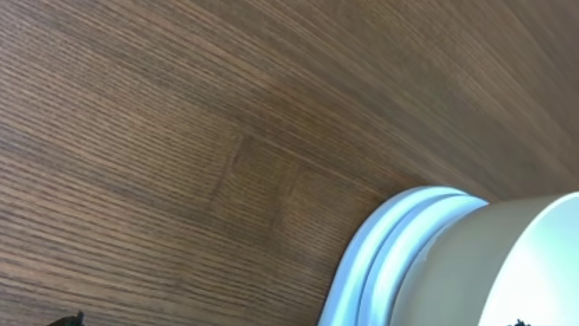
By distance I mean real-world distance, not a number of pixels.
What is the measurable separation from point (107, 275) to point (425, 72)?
0.222 metres

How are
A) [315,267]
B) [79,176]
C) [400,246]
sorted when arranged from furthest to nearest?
[315,267], [400,246], [79,176]

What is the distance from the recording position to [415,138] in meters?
0.290

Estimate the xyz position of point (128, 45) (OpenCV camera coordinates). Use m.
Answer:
(-0.068, -0.050, 0.197)

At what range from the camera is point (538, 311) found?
0.274 metres

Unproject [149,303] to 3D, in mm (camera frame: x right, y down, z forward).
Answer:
(-63, 63, 202)

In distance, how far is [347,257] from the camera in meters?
0.247

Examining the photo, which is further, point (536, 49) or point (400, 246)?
point (536, 49)

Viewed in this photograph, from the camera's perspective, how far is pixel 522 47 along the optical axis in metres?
0.351

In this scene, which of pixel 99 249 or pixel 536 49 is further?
pixel 536 49

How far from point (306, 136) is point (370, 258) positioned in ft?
0.244

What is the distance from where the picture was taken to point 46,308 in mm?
181

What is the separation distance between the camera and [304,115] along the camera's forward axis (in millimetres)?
245

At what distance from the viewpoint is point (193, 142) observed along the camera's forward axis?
212 millimetres

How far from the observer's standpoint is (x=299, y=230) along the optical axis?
24.3 centimetres

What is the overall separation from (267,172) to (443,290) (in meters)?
0.102

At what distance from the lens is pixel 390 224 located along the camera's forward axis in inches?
9.66

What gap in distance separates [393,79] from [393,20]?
0.118 ft

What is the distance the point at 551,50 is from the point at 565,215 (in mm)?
210

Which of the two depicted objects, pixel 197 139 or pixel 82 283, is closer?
pixel 82 283

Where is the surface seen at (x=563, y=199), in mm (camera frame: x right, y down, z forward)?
(122, 16, 195)

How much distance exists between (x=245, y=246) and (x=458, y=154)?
173mm

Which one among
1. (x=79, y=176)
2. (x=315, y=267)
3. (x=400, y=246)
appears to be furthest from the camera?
(x=315, y=267)
